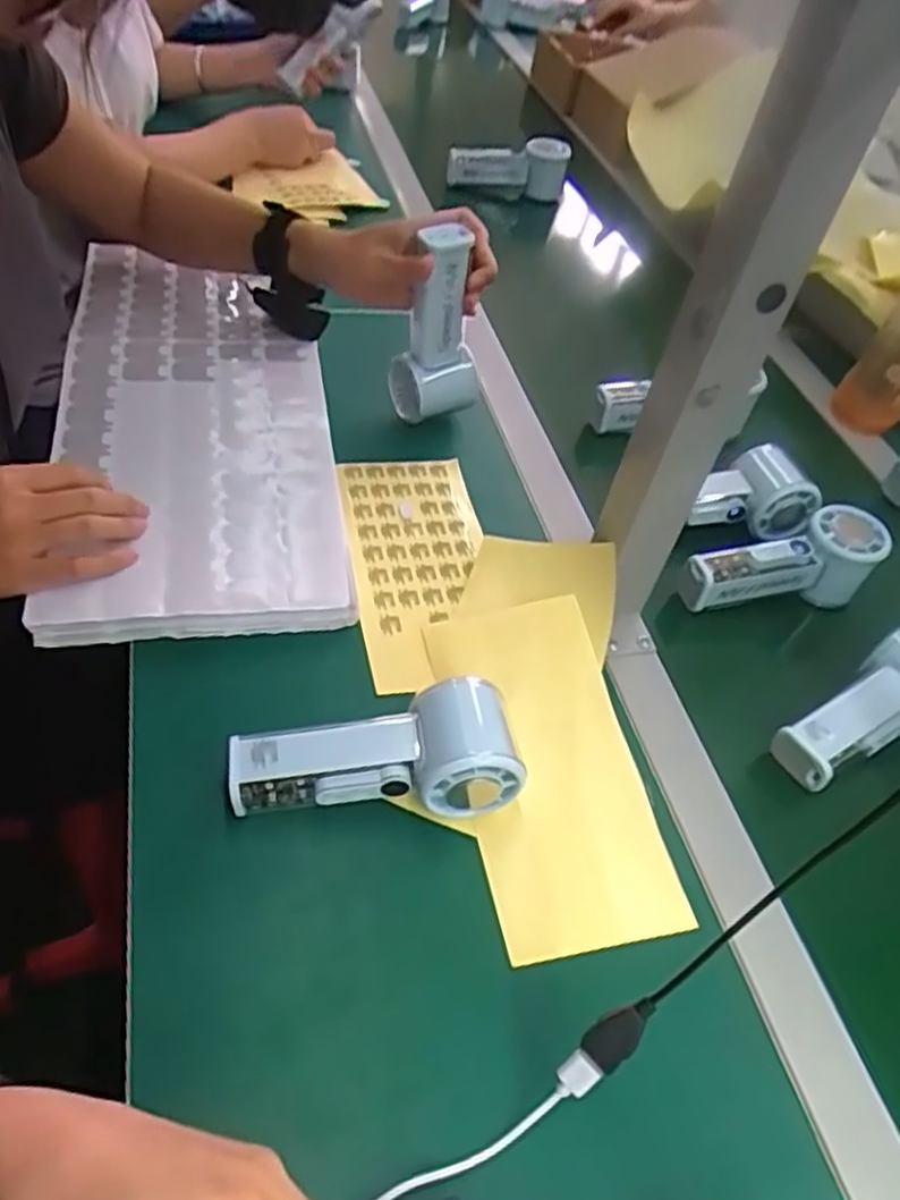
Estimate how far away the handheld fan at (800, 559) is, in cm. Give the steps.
Edges: (687, 609), (890, 533)
Physical span ≈ 16.0 cm
Apparent span = √((890 − 687)² + (609 − 533)²) = 217 px
Focal length ≈ 830 px
Distance = focal length × physical span ÷ apparent span = 830 × 16.0 ÷ 217 = 61.2 cm
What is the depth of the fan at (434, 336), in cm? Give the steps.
Edges: (427, 227), (434, 417)
Physical span ≈ 14.5 cm
Apparent span = √((434 − 427)² + (417 − 227)²) = 190 px
Distance = focal length × physical span ÷ apparent span = 830 × 14.5 ÷ 190 = 63.3 cm
